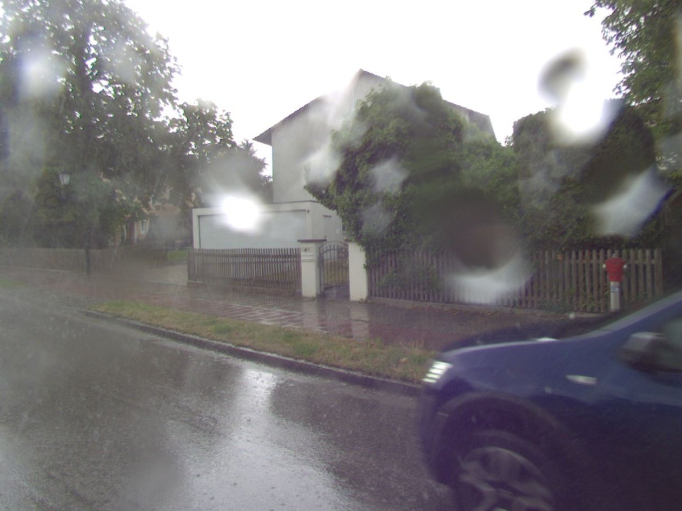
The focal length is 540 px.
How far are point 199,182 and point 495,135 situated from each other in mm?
19354

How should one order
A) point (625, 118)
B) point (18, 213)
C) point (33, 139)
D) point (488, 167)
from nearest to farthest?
1. point (625, 118)
2. point (488, 167)
3. point (33, 139)
4. point (18, 213)

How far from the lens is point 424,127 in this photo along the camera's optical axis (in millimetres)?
10946

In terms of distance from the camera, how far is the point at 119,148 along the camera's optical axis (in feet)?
107

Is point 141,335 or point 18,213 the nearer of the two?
point 141,335

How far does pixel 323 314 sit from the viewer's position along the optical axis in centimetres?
1042

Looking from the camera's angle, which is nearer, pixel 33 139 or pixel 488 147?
pixel 488 147

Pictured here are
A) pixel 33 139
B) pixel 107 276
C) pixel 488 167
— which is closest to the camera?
pixel 488 167

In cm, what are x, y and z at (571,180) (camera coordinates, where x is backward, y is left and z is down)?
(-845, -366, -116)

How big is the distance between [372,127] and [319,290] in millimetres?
3793

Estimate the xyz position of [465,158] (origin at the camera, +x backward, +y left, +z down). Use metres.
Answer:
(-10.93, -2.55, -1.92)

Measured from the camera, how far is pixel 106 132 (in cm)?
2683

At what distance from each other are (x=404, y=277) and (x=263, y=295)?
14.2ft

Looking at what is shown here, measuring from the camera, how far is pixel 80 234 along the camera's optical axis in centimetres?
2777

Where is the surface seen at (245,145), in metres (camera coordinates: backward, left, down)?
(-70.89, 12.54, -14.14)

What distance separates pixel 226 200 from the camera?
28.4 metres

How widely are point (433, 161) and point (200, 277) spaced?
867cm

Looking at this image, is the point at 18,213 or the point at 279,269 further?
the point at 18,213

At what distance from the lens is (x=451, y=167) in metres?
10.9

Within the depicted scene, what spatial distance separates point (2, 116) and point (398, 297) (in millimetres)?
27576

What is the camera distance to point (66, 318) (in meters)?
11.8

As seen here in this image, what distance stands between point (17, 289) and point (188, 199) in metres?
10.0

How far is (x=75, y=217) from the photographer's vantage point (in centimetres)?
2754
